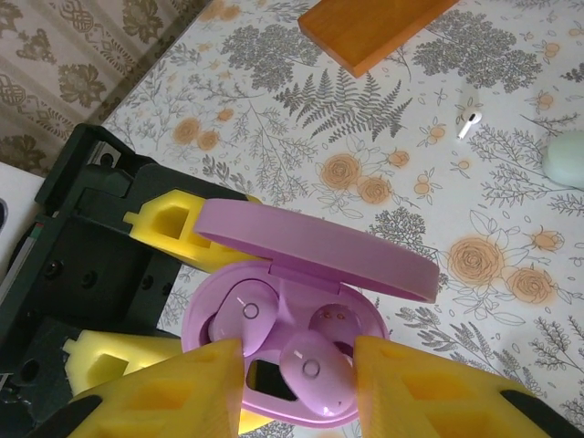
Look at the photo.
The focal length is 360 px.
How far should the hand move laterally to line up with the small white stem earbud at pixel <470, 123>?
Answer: right 6.3 inches
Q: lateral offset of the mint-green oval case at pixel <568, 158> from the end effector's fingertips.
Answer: right 8.3 inches
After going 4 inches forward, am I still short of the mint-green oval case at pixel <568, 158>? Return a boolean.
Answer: true
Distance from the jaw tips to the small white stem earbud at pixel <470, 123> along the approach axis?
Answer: about 10.2 inches
